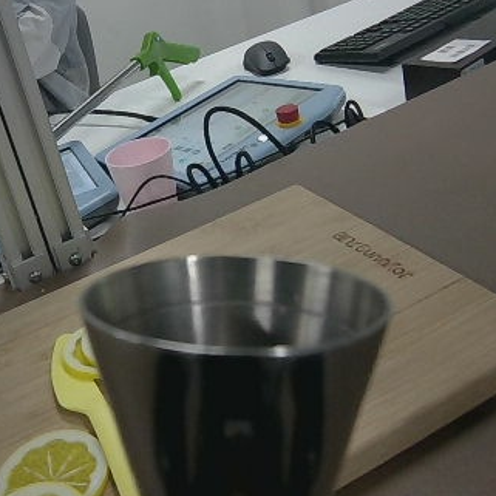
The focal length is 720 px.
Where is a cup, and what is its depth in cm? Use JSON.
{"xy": [235, 362], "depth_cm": 11.6}
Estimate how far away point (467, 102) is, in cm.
66.6
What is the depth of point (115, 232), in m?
0.583
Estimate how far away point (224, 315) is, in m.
0.160
